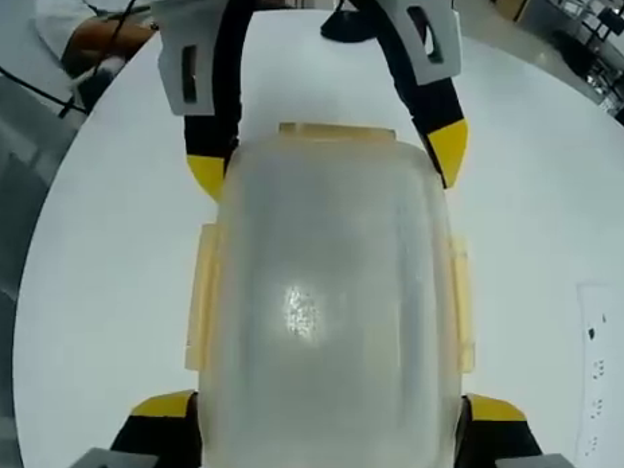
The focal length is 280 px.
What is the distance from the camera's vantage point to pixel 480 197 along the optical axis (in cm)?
21.7

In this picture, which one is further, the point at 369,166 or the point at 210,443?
the point at 369,166

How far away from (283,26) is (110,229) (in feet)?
1.180

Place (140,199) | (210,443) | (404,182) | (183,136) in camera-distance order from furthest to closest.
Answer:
1. (183,136)
2. (140,199)
3. (404,182)
4. (210,443)

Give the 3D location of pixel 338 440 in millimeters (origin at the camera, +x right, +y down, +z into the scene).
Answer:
(9, 77, 86)

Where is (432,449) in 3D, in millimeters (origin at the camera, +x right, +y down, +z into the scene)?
(48, 87, 82)

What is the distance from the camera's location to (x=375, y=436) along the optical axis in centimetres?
8.6

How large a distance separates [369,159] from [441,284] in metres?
0.068

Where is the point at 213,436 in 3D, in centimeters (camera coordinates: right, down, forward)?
(-4.0, 7.7, 8.5)

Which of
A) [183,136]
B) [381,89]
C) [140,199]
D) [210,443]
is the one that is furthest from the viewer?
[381,89]

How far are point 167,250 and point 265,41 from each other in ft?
1.003

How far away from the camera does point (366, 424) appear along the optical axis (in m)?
0.088

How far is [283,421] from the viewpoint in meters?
0.089

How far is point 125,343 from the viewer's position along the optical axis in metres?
0.165

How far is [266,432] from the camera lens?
0.285 ft

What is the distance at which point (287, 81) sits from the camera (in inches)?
10.79

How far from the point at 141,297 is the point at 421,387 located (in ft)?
0.627

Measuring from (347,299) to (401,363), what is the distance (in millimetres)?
34

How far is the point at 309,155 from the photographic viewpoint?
0.135 m

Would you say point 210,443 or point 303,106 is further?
point 303,106

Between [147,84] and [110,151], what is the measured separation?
0.118 metres

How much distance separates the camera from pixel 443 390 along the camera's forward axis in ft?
0.307

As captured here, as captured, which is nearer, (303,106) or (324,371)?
(324,371)
